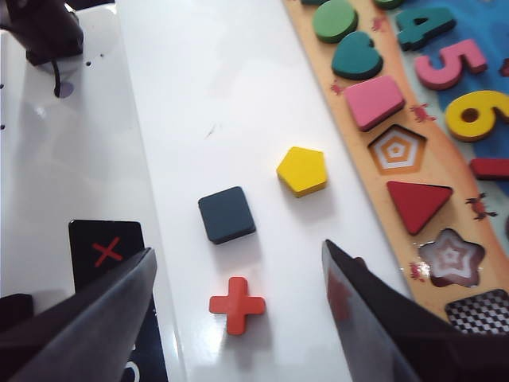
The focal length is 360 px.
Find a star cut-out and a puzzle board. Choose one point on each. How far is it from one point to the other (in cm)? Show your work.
Star cut-out: pixel (453, 259), depth ≈ 21.5 cm
Puzzle board: pixel (444, 155), depth ≈ 22.9 cm
Offset in the image plane ≈ 6.3 cm
Depth offset = 22.9 - 21.5 = 1.4 cm
Distance = √(offset in the image plane² + depth offset²) = √(6.3² + 1.4²) = 6.5 cm
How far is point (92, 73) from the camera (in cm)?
36.6
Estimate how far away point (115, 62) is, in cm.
36.5
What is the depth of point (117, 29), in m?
0.379
